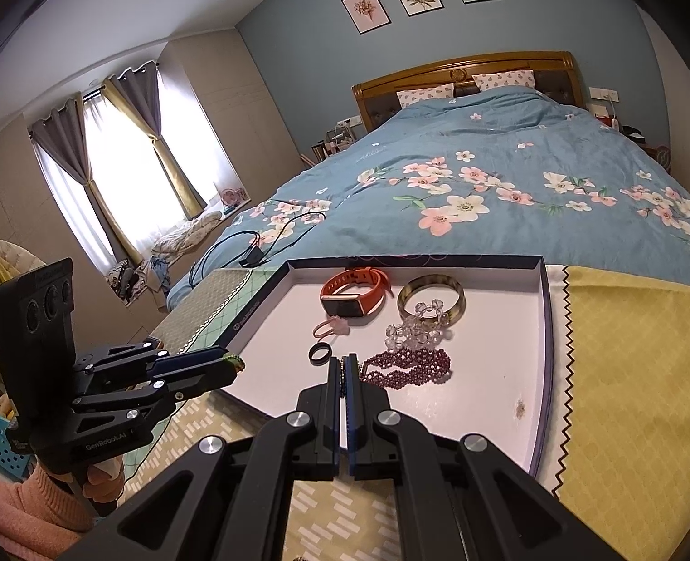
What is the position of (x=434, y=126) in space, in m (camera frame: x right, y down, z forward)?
(0.422, -0.728, 1.123)

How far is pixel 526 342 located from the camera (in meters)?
0.177

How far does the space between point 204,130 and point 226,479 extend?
2776mm

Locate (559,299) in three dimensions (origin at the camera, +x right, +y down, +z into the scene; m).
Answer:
(0.187, 0.013, 0.190)

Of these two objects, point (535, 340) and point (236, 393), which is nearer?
point (535, 340)

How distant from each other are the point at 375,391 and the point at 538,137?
3.858 ft

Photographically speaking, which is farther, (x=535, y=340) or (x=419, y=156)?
(x=419, y=156)

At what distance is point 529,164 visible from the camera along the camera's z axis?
2.085 ft

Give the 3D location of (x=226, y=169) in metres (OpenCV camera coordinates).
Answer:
(-1.102, -1.056, 2.315)

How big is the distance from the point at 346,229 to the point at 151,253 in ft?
7.086

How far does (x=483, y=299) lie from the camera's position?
0.749ft

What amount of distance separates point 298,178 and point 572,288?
134.0 centimetres

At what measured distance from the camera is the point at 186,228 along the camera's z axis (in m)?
2.092

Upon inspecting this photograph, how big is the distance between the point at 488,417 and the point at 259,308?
0.271 m

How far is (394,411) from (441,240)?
0.405m

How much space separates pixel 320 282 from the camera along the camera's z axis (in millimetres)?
346

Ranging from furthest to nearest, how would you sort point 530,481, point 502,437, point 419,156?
1. point 419,156
2. point 502,437
3. point 530,481

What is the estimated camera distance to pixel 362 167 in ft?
3.183

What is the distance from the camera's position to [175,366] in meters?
0.154

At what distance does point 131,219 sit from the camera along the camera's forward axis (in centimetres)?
185.4

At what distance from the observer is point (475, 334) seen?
20.4cm

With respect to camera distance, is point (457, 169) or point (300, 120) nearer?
point (457, 169)

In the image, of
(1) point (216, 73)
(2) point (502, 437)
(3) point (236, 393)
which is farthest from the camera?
(1) point (216, 73)
